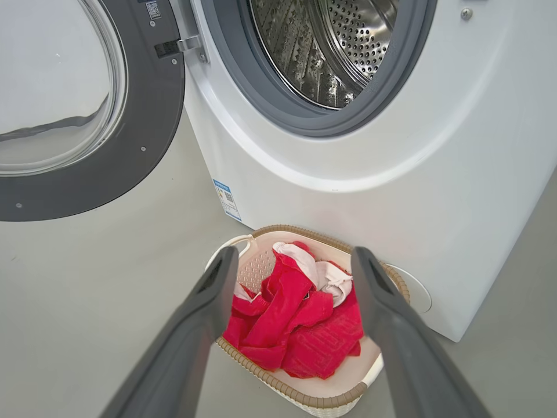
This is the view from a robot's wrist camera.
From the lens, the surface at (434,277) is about 38 centimetres away.
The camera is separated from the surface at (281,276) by 52 centimetres.
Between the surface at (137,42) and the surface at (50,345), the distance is 62 centimetres.
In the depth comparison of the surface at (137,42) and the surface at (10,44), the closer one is the surface at (10,44).
